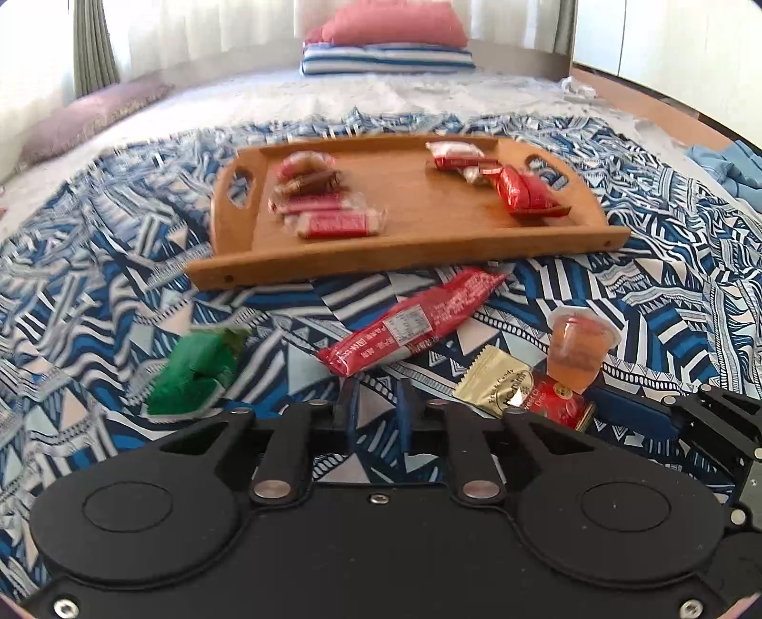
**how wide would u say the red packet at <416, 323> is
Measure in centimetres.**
3.0

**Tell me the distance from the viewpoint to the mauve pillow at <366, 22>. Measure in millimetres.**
1003

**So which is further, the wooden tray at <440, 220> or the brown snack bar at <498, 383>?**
wooden tray

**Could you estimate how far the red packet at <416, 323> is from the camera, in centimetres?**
19.6

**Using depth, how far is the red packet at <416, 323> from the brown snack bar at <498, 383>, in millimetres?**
56

